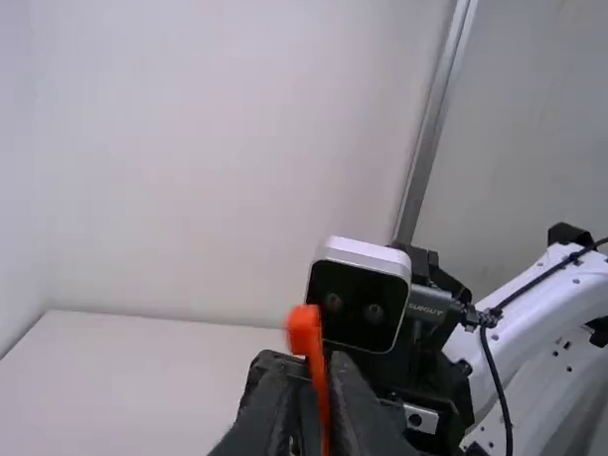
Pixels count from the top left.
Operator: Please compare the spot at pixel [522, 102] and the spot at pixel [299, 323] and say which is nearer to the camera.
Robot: the spot at pixel [299, 323]
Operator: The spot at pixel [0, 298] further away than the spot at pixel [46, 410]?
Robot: yep
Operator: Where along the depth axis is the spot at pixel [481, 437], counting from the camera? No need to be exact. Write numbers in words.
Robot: forty-two centimetres
